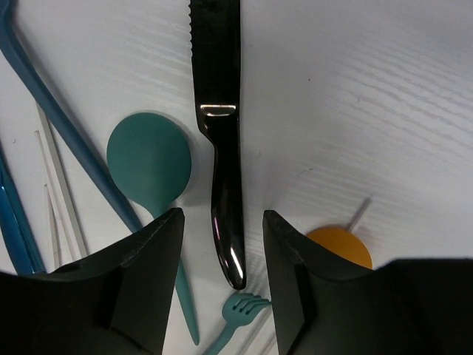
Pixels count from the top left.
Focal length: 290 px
If the blue-grey handle @ 13,52 were knocked directly away from the black serrated knife @ 214,18, would it slide toward the left or right edge of the picture? Answer: left
Suppose a hand passes sideways just in front of the lens, blocking the black serrated knife @ 214,18 later than the blue-grey handle @ 13,52. From which side, left or right, did it enter? Answer: left
